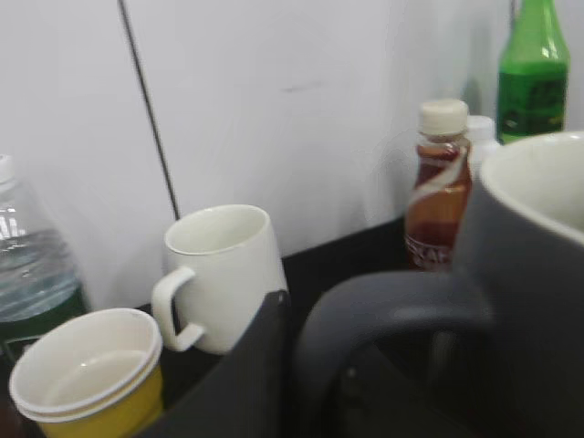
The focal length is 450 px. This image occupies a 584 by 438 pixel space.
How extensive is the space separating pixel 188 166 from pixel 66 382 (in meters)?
0.203

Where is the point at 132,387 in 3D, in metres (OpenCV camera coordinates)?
(-0.077, 0.089, 0.219)

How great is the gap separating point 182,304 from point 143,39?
21.0cm

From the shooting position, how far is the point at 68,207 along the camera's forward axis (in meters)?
0.374

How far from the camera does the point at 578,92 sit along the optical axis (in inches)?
22.39

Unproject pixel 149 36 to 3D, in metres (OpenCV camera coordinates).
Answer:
(-0.114, -0.134, 0.360)

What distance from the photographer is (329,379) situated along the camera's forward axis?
0.075m

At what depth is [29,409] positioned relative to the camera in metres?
0.205

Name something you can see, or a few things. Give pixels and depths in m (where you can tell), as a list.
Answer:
- water bottle (26, 265)
- white mug (224, 274): 0.321 m

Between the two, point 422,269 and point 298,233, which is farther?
point 298,233

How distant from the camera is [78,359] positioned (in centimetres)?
26.5

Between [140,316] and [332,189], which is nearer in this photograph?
[140,316]

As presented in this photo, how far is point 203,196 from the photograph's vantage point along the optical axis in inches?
16.46

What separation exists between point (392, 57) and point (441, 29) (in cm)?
6.2

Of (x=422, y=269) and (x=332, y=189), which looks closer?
(x=422, y=269)

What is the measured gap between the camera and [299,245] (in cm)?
47.3

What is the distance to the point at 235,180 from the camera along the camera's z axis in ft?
1.396

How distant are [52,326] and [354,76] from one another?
33.3 cm
